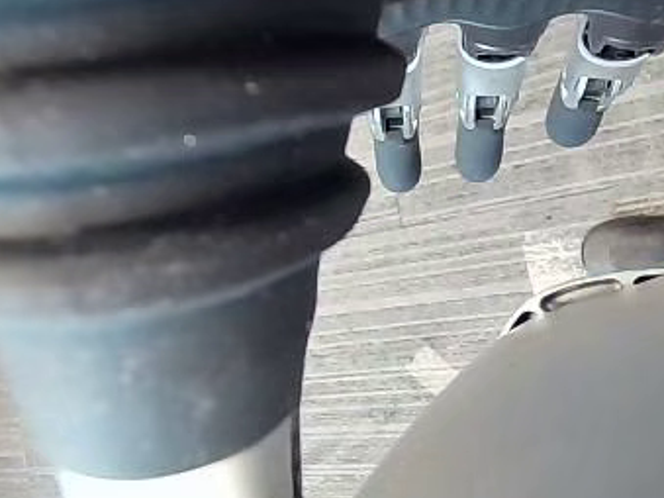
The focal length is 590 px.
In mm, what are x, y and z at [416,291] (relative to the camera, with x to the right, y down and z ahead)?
(96, 46, 661)

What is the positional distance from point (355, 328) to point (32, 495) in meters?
0.621

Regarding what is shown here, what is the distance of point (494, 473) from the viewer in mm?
81

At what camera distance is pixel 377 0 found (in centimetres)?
6.0

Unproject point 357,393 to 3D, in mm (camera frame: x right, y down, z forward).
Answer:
(31, 170, 707)

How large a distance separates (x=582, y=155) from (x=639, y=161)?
5.1cm

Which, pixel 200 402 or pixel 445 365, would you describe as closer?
pixel 200 402

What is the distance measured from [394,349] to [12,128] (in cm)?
65.5

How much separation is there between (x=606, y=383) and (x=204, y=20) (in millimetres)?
78

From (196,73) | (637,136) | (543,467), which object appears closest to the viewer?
(196,73)

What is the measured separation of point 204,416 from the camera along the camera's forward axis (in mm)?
58

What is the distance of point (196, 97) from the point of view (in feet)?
0.156

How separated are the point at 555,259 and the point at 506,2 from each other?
549 millimetres

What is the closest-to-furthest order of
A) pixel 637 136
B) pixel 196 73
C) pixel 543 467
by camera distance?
pixel 196 73 → pixel 543 467 → pixel 637 136

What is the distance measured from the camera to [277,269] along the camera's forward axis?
0.181 feet

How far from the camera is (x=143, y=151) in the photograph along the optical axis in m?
0.047

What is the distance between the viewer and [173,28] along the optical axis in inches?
1.87

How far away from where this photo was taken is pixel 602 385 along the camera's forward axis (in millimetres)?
90

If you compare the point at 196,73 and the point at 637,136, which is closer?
the point at 196,73

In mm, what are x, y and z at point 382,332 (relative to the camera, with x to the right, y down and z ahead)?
(60, 95, 684)

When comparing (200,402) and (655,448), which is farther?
(655,448)

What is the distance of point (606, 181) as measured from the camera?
0.569 metres
